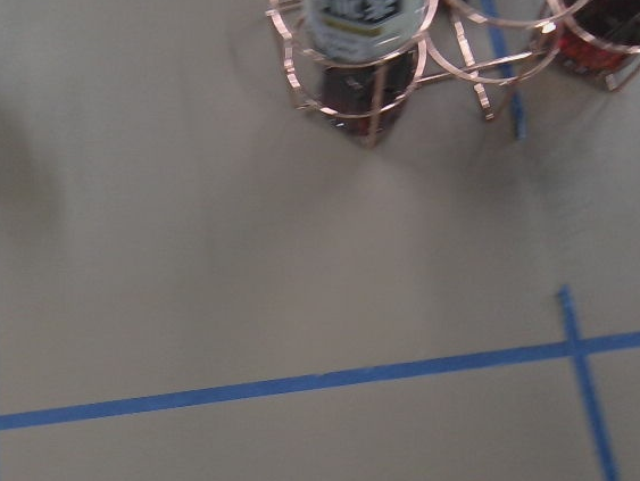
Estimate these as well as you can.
Operator: depth from camera for point column 69, row 198
In cm, please. Round it. Don't use digits.
Robot: thirty-nine centimetres
Operator: Compute the depth of point column 250, row 237 in camera coordinates. In cm, please. Round it. Don't use digits.
Robot: thirty-seven centimetres
Operator: Can you tell how far point column 265, row 250 is from the camera? In cm, please. Round it. Don't use digits.
Robot: thirty-seven centimetres
